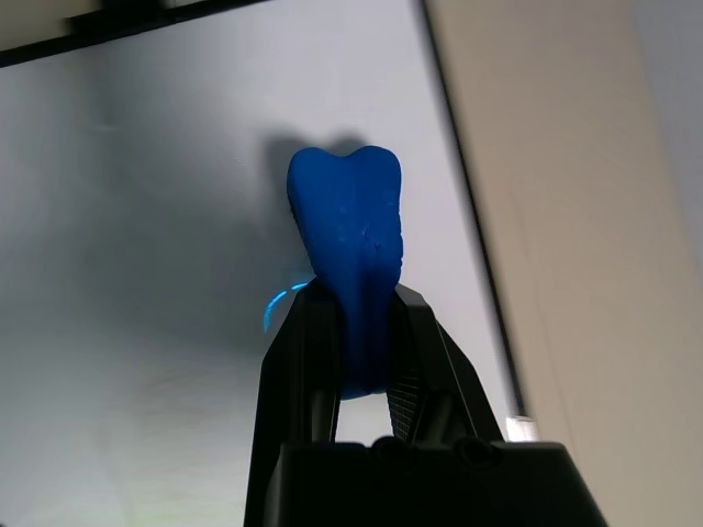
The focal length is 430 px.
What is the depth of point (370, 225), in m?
0.120
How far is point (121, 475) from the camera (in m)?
0.162
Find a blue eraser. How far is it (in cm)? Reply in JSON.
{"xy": [349, 235], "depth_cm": 11.6}
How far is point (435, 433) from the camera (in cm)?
8.8
